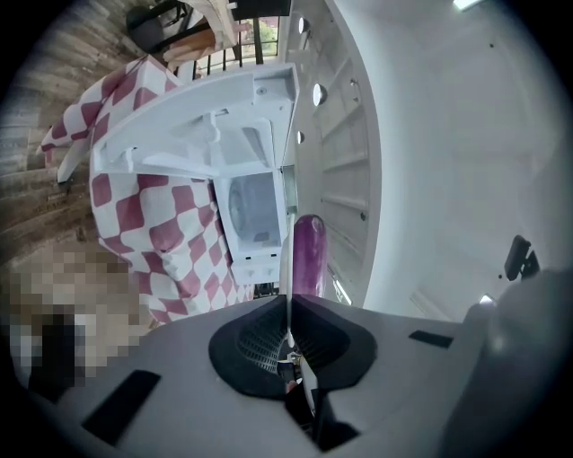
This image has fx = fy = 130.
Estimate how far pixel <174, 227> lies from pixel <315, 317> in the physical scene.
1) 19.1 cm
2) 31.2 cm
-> 2)
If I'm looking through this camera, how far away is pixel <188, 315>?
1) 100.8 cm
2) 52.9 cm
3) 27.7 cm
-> 3)
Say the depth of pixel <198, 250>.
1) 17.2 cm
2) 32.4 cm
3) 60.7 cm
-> 2)
